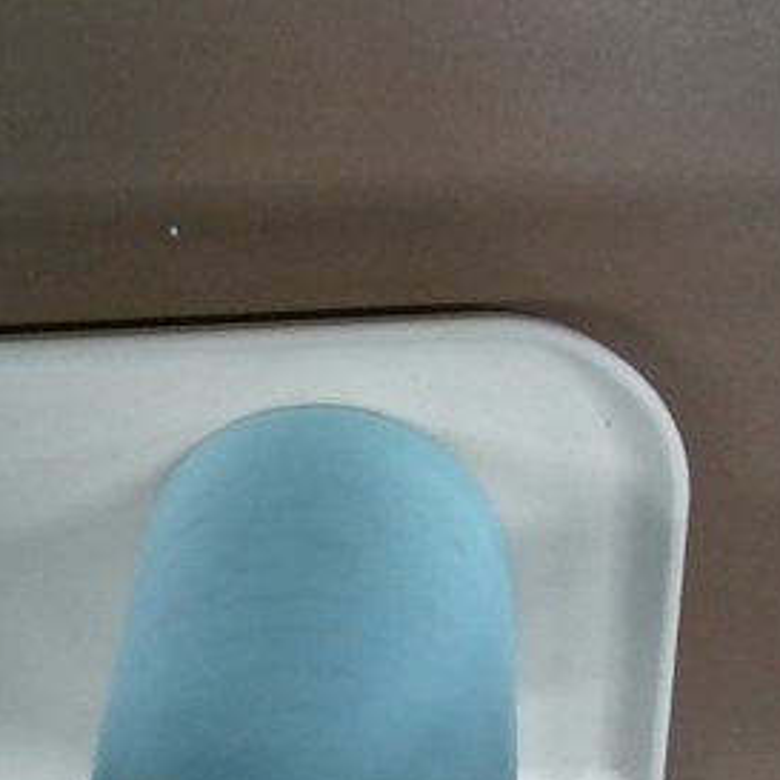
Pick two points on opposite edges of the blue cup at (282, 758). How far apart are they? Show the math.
Physical span ≈ 5.6 cm
Edge pixels: (95, 758), (515, 758)
Span in the image = 515 - 95 = 420 px
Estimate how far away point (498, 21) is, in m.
0.167
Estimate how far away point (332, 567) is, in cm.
15.6
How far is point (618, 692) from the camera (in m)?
0.217
